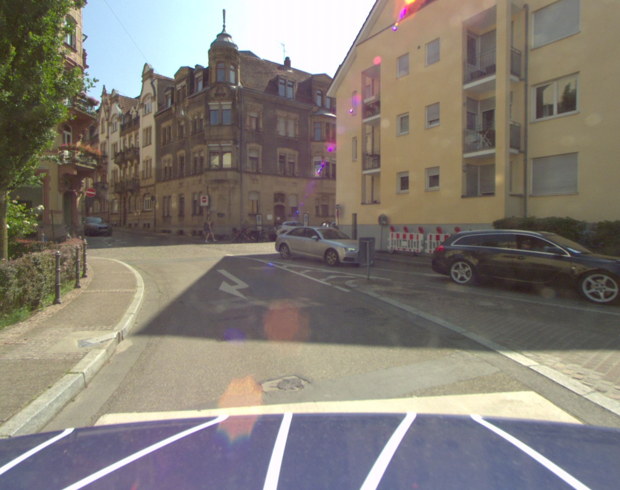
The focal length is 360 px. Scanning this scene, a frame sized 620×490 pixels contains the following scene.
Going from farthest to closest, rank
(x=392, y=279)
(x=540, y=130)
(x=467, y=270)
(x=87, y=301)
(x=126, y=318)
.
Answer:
(x=540, y=130) > (x=392, y=279) > (x=467, y=270) > (x=87, y=301) > (x=126, y=318)

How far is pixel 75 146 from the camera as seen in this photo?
68.0 feet

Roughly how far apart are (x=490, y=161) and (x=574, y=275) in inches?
353

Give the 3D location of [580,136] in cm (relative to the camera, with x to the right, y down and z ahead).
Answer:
(922, -375, 1300)

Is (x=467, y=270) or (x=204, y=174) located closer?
(x=467, y=270)

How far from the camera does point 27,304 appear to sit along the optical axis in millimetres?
5236

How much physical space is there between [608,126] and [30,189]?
17.4m

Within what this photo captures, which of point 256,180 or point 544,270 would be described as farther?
point 256,180

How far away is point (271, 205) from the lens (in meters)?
30.7

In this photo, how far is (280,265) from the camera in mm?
13919

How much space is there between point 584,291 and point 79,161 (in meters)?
26.2

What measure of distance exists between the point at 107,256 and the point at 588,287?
690 inches

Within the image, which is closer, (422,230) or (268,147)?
(422,230)

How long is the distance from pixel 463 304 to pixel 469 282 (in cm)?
217

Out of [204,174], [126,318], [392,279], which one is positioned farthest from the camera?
[204,174]

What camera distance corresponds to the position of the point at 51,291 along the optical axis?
5.94 m

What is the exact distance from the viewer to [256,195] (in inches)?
1182

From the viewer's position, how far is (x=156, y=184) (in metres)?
35.7

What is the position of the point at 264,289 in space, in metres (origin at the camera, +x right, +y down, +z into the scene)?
(-1.18, 1.11, 9.18)

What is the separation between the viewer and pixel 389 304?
24.4 ft

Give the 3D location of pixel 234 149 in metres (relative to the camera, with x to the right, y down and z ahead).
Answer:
(-5.96, -7.37, 27.47)

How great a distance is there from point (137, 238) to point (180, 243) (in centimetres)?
547

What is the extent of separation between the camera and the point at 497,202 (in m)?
14.0
